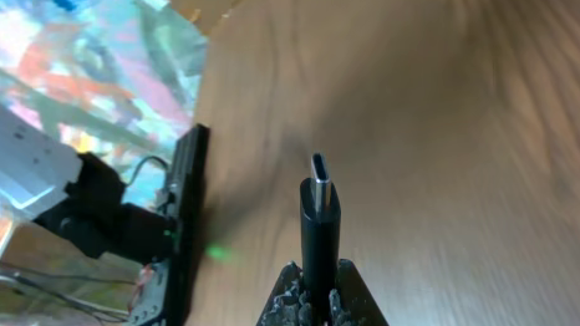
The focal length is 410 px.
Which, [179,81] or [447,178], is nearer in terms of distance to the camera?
[447,178]

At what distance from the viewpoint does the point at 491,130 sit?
0.914 feet

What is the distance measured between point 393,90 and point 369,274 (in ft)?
0.564

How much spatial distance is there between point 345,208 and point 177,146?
0.383m

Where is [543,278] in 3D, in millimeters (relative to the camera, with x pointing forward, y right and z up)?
(215, 138, -63)

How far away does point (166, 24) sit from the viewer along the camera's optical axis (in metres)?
0.902

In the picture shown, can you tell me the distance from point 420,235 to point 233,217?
248 mm

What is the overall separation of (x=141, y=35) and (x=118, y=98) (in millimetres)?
216

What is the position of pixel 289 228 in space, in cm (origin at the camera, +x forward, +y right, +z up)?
(39.1, 0.0, -6.2)

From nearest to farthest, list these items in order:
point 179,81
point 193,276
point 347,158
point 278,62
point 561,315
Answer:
point 561,315 → point 347,158 → point 193,276 → point 278,62 → point 179,81

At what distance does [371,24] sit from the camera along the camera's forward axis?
0.451 m

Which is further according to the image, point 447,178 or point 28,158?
point 28,158

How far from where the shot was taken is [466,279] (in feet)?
0.806

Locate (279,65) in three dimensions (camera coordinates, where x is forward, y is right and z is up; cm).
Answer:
(57.2, -1.4, 13.9)

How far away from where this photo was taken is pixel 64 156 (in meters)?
0.412

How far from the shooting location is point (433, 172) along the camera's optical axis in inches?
11.75

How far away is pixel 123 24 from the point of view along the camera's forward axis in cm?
90.5

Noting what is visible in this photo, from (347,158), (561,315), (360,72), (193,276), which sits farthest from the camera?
(193,276)

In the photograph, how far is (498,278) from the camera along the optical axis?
0.232m

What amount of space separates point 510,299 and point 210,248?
33.4cm

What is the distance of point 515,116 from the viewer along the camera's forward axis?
26.9 cm

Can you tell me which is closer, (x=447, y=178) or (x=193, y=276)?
(x=447, y=178)

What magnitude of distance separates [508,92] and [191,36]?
78.4cm
